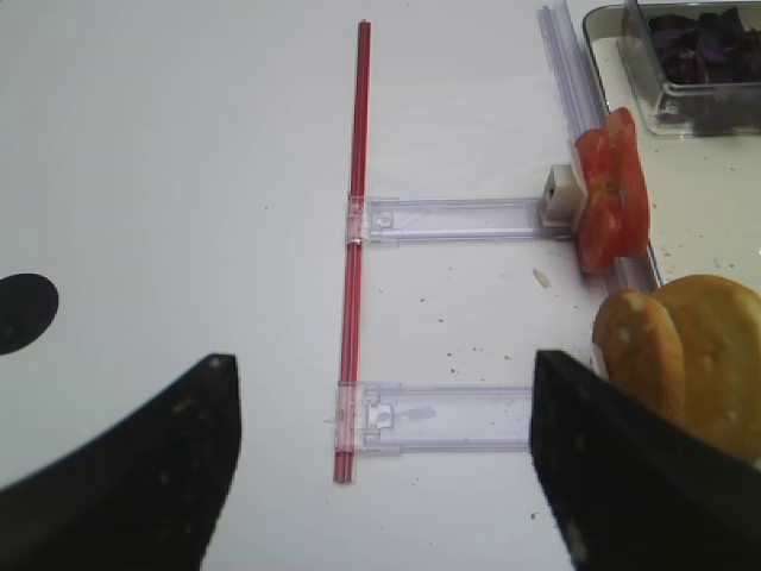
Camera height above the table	13 in
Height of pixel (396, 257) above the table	0 in
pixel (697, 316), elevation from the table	3 in
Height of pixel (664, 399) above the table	3 in
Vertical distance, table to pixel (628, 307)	3 in
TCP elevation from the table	8 in
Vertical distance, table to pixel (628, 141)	3 in
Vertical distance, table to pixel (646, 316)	3 in
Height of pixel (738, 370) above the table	3 in
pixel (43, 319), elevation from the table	0 in
